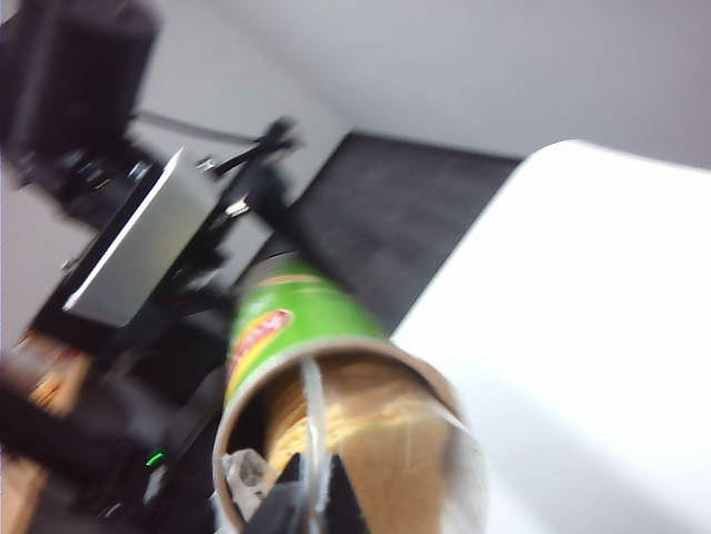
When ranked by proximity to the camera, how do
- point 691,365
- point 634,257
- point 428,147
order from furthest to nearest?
1. point 428,147
2. point 634,257
3. point 691,365

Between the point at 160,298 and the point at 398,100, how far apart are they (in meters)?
1.824

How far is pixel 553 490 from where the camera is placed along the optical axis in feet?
1.282

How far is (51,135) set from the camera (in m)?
0.262

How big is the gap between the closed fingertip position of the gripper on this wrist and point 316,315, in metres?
0.082

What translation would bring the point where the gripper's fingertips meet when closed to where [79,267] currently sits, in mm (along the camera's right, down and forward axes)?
(-99, -36, 98)

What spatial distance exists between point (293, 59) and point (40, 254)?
155.5 cm

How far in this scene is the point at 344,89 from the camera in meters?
2.301

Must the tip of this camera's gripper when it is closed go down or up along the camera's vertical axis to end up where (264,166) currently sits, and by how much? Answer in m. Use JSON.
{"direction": "up", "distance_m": 0.092}

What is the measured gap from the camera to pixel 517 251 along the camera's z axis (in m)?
0.580

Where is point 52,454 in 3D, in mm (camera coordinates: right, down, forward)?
(-280, 171, 459)

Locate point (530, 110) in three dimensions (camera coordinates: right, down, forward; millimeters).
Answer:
(447, -410, 1345)

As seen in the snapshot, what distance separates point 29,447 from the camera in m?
0.447

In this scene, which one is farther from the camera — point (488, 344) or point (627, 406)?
point (488, 344)

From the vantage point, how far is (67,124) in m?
0.261

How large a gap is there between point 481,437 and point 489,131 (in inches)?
53.68

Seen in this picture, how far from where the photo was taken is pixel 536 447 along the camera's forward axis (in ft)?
1.388

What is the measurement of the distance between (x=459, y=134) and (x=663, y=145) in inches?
33.12

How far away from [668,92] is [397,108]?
1244 millimetres

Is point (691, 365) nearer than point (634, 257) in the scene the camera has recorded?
Yes

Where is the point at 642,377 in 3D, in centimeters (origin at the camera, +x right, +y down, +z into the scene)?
(21.5, 8.6, 38.9)

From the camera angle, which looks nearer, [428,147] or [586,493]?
[586,493]

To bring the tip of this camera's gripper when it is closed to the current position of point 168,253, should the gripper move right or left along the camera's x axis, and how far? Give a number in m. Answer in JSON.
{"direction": "left", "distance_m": 0.070}

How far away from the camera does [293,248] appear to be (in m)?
0.282

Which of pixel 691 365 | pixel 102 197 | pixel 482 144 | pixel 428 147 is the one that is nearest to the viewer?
pixel 102 197

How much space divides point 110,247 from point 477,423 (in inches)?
15.24

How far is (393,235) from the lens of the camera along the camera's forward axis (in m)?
2.268
